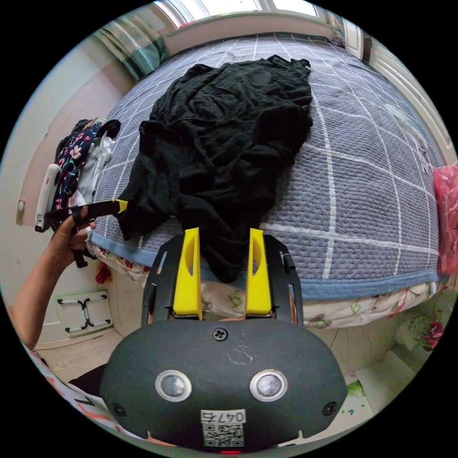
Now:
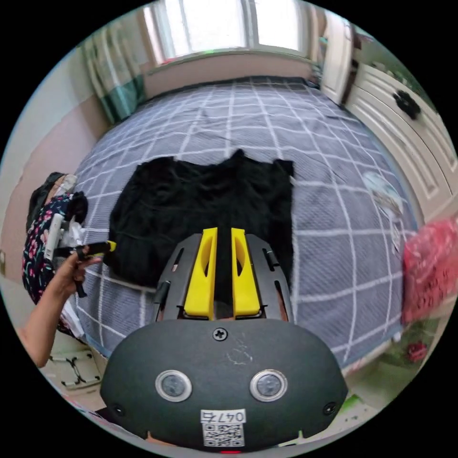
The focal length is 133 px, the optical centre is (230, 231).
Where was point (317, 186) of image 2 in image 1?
[336, 89]
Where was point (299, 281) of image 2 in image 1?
[327, 136]
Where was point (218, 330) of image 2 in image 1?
on the gripper
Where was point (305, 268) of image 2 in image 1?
[331, 128]
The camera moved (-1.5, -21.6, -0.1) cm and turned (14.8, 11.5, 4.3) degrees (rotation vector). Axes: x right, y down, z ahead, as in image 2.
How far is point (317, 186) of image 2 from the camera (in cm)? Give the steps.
Match in image 1: (336, 89)
Lens distortion: too large to triangulate
Estimated depth: about 28.5 cm
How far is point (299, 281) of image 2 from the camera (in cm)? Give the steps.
Match in image 1: (327, 136)
Lens distortion: too large to triangulate
Estimated depth: about 22.2 cm
